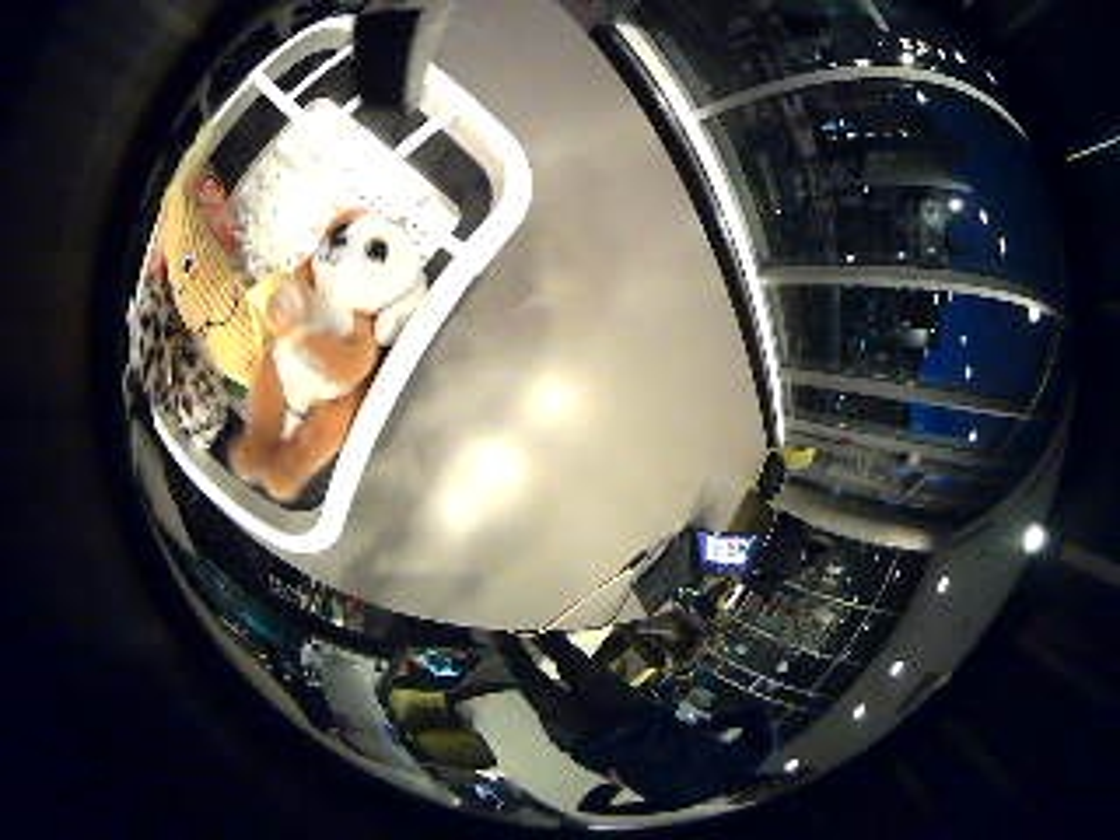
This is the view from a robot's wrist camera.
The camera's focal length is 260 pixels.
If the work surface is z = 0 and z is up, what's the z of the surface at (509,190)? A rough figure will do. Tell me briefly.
Its height is 131 mm.
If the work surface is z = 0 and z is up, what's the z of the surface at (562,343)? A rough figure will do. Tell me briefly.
Its height is 0 mm.
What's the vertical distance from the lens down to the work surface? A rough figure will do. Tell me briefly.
It's 311 mm up.
